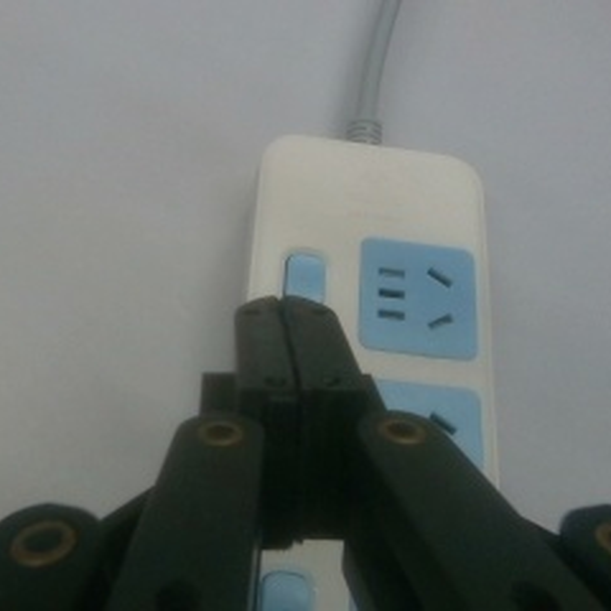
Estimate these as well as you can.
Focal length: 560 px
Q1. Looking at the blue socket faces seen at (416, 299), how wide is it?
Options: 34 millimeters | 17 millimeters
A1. 34 millimeters

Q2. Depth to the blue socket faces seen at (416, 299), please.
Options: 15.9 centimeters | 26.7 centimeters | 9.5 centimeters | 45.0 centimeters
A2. 15.9 centimeters

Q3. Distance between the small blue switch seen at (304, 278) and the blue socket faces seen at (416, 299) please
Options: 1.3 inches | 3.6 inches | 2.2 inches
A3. 1.3 inches

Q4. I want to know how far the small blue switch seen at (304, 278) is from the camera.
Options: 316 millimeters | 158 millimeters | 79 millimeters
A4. 158 millimeters

